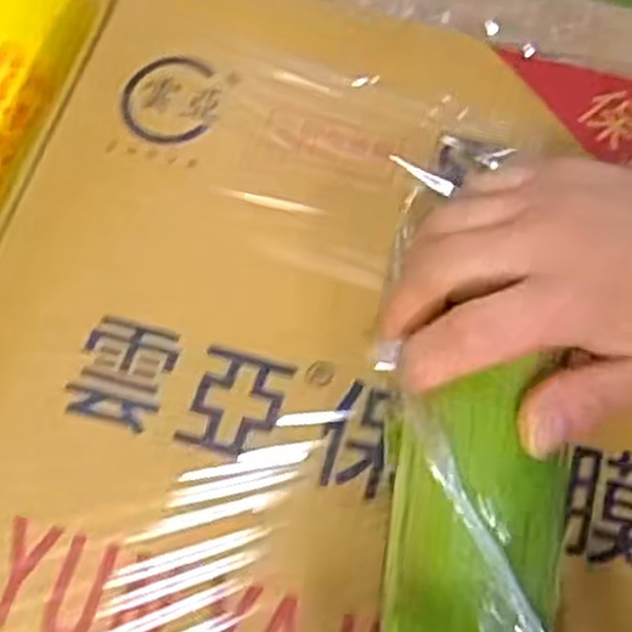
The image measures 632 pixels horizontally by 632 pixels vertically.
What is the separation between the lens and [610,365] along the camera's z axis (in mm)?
284

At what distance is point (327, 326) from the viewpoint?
13.88 inches

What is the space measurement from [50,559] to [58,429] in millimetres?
45

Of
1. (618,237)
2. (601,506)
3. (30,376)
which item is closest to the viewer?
(618,237)

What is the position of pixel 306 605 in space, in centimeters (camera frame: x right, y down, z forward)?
(-0.2, 9.9, 32.4)

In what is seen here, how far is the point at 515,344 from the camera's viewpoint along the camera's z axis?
276 millimetres

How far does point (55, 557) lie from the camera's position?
1.102 ft

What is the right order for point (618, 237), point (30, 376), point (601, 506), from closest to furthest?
1. point (618, 237)
2. point (601, 506)
3. point (30, 376)

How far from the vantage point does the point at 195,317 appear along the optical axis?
1.182ft

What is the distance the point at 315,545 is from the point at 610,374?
121mm

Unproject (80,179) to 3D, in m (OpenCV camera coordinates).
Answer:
(-0.095, -0.057, 0.385)

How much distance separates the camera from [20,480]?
34.5cm

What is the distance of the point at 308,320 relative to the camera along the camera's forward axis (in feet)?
1.16

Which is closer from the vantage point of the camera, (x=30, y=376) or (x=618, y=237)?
(x=618, y=237)

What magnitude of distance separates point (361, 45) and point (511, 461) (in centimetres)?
20.0

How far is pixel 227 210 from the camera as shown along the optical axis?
0.37 metres

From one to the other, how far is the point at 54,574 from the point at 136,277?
11.1 cm

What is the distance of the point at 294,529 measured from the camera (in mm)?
332

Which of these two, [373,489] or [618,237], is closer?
[618,237]

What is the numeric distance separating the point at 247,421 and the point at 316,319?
46mm

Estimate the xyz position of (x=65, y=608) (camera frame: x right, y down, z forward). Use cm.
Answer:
(-8.3, 9.8, 33.0)

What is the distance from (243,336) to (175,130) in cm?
9.7
